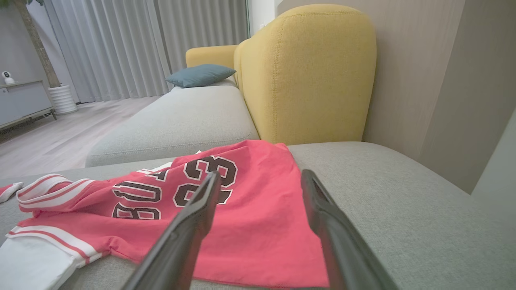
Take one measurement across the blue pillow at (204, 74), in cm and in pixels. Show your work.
Actual size ≈ 54.2 cm
Endpoints: (170, 82), (232, 69)
Size in the image = sqrt((232 - 170)^2 + (82 - 69)^2) = 63 px
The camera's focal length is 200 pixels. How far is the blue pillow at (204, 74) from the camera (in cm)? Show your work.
Depth = focal length * actual size / size in the image = 200 * 54.2 / 63 = 172.1 cm
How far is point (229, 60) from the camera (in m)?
2.58
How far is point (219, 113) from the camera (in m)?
0.79
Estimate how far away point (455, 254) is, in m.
0.20
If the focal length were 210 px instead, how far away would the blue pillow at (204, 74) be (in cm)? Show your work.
Depth = focal length * actual size / size in the image = 210 * 54.2 / 63 = 180.7 cm
